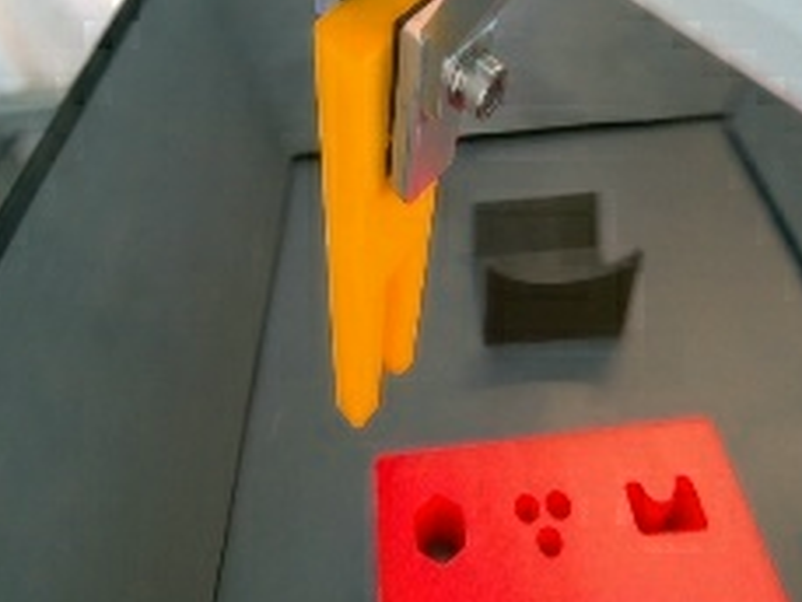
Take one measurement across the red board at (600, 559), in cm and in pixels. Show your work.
Physical size ≈ 22.7 cm
Edge pixels: (378, 565), (764, 556)
Size in pixels = √((764 − 378)² + (565 − 556)²) = 386 px
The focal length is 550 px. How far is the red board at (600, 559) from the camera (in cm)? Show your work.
Depth = focal length × physical size ÷ size in pixels = 550 × 22.7 ÷ 386 = 32.3 cm
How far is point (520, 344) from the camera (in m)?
0.484
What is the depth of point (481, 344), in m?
0.490
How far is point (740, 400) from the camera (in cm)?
42.7
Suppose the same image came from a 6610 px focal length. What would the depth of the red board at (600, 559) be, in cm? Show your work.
Depth = focal length × physical size ÷ size in pixels = 6610 × 22.7 ÷ 386 = 388.7 cm
